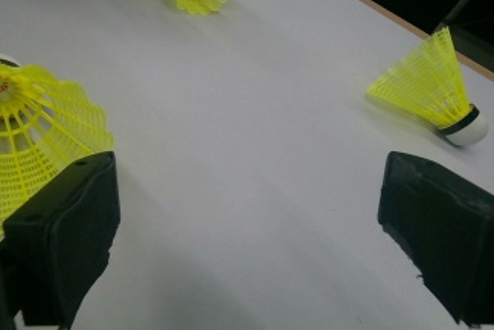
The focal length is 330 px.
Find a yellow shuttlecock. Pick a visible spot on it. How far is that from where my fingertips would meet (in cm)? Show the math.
Where the fingertips would meet: at (248, 166), depth ≈ 11.2 cm
Yellow shuttlecock: at (421, 84), depth ≈ 23.3 cm
Forward = object depth − fingertip depth = 23.3 − 11.2 = 12.1 cm
Right of the fingertips ≈ 13.3 cm
Down from the fingertips ≈ -5.0 cm
Straight-line distance = √(forward² + right² + down²) = √(12.1² + 13.3² + (-5.0)²) = 18.7 cm
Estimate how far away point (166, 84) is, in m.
0.203
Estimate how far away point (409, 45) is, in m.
0.355
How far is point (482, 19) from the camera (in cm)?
137.0
